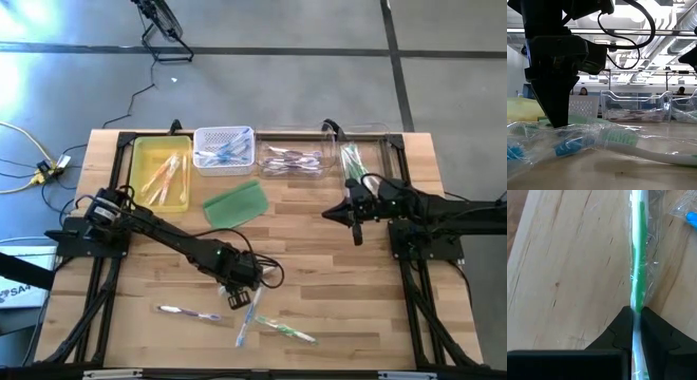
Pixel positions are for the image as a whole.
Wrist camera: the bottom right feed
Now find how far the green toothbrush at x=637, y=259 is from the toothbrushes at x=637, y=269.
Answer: 0.006 m.
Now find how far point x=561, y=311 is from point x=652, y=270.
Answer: 0.059 m.
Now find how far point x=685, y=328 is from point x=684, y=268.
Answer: 0.039 m.
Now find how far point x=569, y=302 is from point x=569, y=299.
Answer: 0.002 m.
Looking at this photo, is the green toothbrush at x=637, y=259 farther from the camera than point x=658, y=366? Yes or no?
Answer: Yes.
